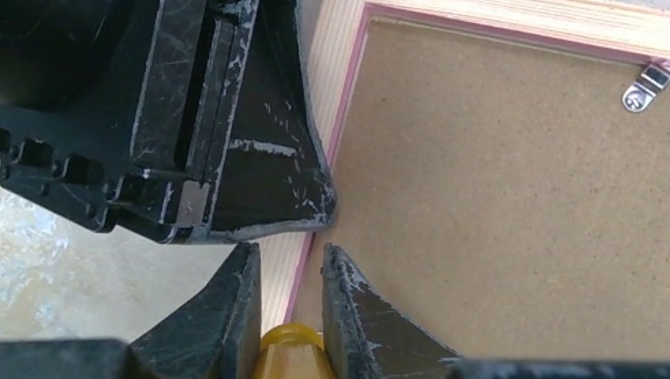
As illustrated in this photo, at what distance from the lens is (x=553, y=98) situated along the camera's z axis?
0.20m

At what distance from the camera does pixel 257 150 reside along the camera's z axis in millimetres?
159

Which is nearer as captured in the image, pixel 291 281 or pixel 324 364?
pixel 324 364

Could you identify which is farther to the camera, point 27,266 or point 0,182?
point 27,266

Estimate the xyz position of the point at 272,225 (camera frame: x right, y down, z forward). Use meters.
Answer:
(-0.018, 0.010, 0.171)

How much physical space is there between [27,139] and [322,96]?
0.325ft

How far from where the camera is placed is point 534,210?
19.7 centimetres

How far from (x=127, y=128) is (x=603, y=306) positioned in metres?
0.16

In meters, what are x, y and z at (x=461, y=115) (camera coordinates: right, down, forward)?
(0.043, -0.025, 0.202)

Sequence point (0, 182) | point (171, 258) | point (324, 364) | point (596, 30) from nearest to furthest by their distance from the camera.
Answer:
point (324, 364) < point (0, 182) < point (596, 30) < point (171, 258)

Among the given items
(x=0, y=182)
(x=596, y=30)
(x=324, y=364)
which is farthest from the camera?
(x=596, y=30)

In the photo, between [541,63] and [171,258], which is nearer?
[541,63]

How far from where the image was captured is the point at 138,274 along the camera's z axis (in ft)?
0.75

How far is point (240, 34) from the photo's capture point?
122 millimetres

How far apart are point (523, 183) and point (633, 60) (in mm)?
52

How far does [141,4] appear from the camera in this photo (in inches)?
4.23

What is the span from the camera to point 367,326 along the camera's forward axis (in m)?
0.09

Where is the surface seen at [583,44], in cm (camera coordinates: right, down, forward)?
(7.8, -4.6, 18.9)

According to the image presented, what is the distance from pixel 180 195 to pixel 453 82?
120mm

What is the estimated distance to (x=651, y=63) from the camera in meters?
0.19

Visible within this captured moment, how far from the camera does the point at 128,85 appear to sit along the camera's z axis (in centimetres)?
10.9

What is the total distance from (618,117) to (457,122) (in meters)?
0.05
